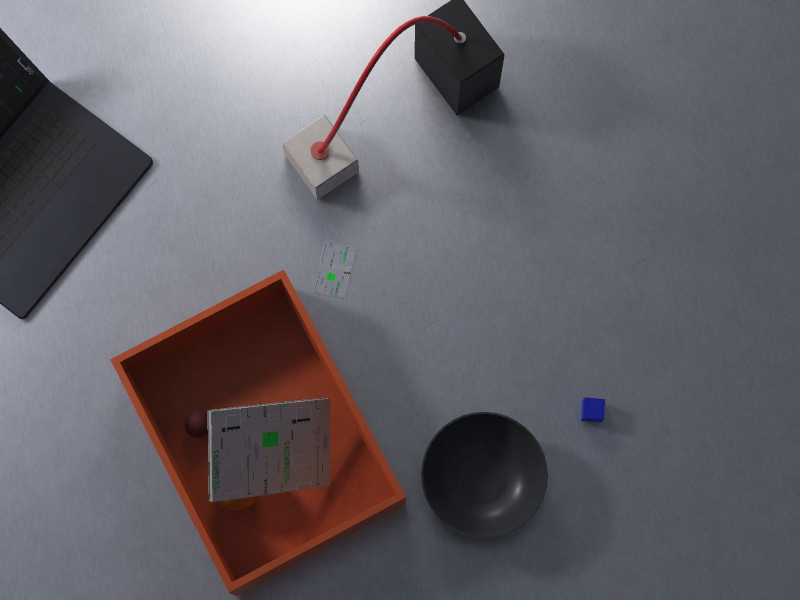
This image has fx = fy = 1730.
Question: Depth of the book at (268, 448) from the viewer?
A. 2.7 m B. 6.4 m C. 4.1 m D. 9.9 m
Answer: A. 2.7 m

Question: What's the z-distance of the ball at (197, 424) from the camera?
A. 1.5 m B. 2.7 m
Answer: B. 2.7 m

Question: What distance separates the cube at (593, 409) from the camera?
A. 5.0 m B. 2.7 m C. 1.5 m
Answer: B. 2.7 m

Question: Is the camera more than 1 m away from the bowl at (484, 475)?
A. No B. Yes
Answer: B. Yes

Question: Estimate the camera's range to the point at (66, 118).
A. 13.0 m B. 1.3 m C. 6.1 m D. 2.9 m
Answer: D. 2.9 m

Question: What's the distance from my viewpoint to the point at (422, 57)?
A. 2.8 m B. 5.7 m C. 0.7 m D. 1.4 m
Answer: A. 2.8 m

Question: depth from camera for the point at (440, 458)
A. 2.7 m B. 4.1 m
Answer: A. 2.7 m

Question: Tell me the distance from the viewpoint to the point at (571, 478).
A. 5.7 m B. 3.9 m C. 2.7 m D. 8.1 m
Answer: C. 2.7 m

